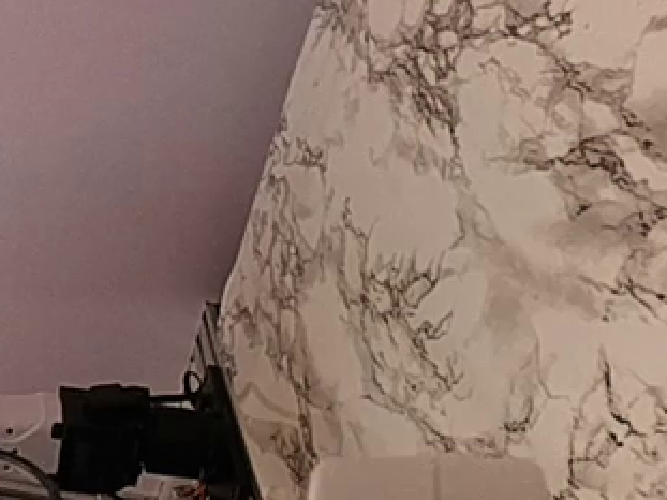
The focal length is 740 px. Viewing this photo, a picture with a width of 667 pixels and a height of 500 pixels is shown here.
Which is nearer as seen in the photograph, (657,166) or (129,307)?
(657,166)

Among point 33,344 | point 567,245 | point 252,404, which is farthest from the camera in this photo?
point 33,344

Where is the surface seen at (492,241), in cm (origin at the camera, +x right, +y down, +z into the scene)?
(6.8, -0.3, 31.0)

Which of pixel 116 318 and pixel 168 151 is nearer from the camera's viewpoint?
pixel 168 151

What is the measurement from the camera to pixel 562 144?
27.5 cm

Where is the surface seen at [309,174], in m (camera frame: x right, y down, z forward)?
(-0.018, -0.058, 0.569)

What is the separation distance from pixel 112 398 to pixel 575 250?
0.437m

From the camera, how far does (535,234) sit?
0.281 metres

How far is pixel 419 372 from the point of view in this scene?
0.345 m

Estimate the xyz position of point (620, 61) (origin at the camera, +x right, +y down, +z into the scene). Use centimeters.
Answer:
(10.4, -6.8, 24.9)

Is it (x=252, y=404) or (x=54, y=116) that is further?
(x=54, y=116)

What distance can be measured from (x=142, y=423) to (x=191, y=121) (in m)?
0.309

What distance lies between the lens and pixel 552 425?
24.8 centimetres

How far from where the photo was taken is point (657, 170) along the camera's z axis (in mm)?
222

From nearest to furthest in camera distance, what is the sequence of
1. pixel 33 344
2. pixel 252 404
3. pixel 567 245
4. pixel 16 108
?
1. pixel 567 245
2. pixel 252 404
3. pixel 16 108
4. pixel 33 344

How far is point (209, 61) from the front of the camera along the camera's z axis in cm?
71.8

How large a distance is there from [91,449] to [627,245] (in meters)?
0.466

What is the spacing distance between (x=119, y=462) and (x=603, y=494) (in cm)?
45.3

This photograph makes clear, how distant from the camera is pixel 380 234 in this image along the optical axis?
41.9 cm

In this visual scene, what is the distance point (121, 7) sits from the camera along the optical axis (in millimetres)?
679

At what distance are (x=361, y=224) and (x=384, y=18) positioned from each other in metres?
0.149

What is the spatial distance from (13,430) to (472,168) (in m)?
0.403

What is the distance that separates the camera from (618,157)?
0.796 feet
